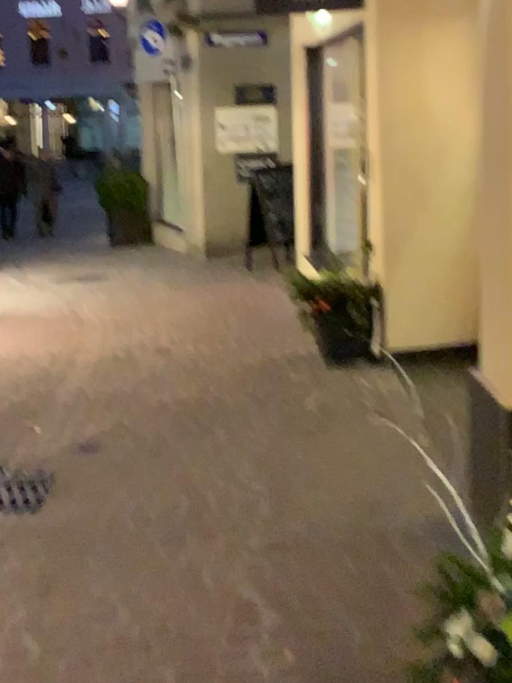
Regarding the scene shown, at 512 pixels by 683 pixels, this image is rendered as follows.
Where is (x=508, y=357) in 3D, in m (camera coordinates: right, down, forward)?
(0.86, 0.05, 3.69)

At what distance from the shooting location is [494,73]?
3482 mm

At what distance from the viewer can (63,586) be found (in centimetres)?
356

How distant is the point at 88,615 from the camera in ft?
10.9

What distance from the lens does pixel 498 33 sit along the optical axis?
135 inches

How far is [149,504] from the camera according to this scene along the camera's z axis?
421cm

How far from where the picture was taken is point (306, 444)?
4.76 m

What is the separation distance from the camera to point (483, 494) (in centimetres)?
362

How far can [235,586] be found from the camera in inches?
139

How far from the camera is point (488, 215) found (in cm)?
368

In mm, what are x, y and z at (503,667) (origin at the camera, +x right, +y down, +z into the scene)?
(445, 580, 2015)
